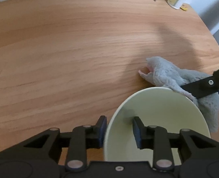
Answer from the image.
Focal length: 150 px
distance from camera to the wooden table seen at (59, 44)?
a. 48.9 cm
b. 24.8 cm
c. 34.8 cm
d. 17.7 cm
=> b.
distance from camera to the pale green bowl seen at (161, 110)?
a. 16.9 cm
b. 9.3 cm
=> a.
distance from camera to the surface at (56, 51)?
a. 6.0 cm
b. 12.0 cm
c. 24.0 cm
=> c.
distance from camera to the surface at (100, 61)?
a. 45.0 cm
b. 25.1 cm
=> b.
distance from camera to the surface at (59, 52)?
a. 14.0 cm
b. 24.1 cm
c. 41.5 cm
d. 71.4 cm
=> b.
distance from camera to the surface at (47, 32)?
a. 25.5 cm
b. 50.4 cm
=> a.
